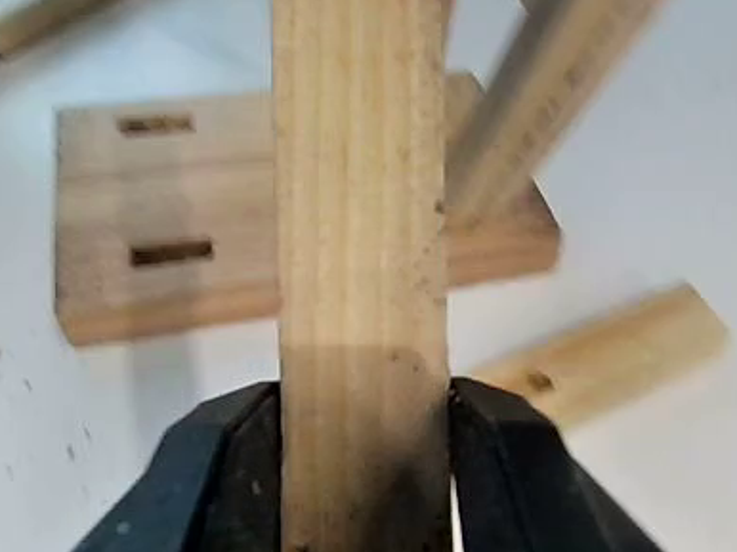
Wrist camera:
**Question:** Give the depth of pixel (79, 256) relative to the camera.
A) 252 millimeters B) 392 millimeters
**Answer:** A

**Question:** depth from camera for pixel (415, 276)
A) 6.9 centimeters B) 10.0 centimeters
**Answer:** B

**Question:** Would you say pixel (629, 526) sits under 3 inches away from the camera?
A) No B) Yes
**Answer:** B

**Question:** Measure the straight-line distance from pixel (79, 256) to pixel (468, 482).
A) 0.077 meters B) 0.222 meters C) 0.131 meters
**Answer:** B

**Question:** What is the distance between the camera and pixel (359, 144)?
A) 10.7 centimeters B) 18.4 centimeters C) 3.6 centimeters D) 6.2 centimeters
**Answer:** A

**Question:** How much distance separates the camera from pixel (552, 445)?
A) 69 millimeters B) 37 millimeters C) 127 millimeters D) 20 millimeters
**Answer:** A

